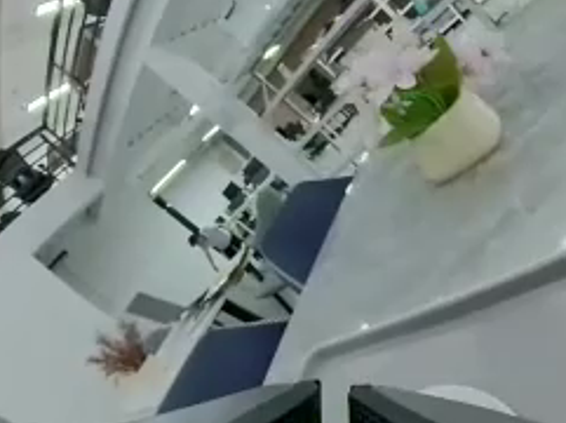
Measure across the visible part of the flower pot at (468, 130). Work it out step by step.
True size ≈ 12.3 cm
Edges: (424, 175), (489, 107)
Size in pixels = √((489 − 424)² + (175 − 107)²) = 94 px
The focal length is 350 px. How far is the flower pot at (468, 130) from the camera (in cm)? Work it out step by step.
Distance = focal length × true size / size in pixels = 350 × 12.3 / 94 = 45.8 cm
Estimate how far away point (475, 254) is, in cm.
32.8
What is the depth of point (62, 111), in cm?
384.0
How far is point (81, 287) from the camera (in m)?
3.807
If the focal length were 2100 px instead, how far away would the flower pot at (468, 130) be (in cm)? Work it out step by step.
Distance = focal length × true size / size in pixels = 2100 × 12.3 / 94 = 274.8 cm
